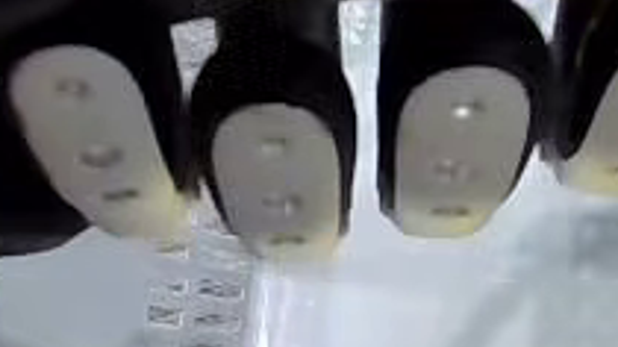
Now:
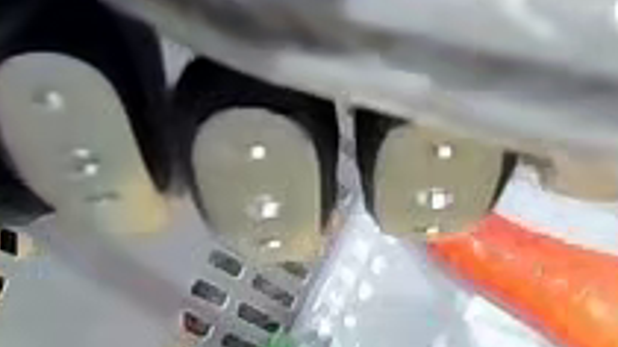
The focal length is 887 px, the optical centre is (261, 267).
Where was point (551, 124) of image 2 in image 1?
moved
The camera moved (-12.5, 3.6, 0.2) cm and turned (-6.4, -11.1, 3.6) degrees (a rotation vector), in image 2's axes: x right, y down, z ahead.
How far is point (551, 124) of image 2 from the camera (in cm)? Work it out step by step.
In image 1: it moved, so can't triangulate
Depth ~ 5.6 cm
